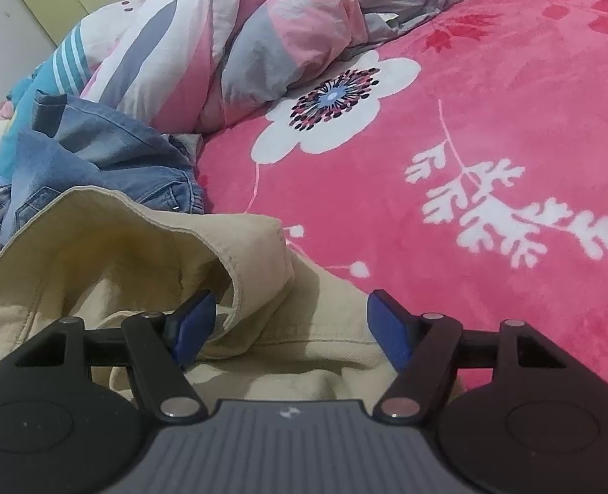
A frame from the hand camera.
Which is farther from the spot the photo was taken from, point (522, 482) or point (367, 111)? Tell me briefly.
Point (367, 111) sits farther back.

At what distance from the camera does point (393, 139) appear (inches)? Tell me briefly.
Point (393, 139) sits about 12.9 inches away.

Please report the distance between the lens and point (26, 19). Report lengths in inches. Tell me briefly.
Maybe 63.8 inches.

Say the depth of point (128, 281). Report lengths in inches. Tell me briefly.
Its depth is about 6.7 inches.

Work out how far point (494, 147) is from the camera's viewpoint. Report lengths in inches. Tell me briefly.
9.7 inches, roughly.

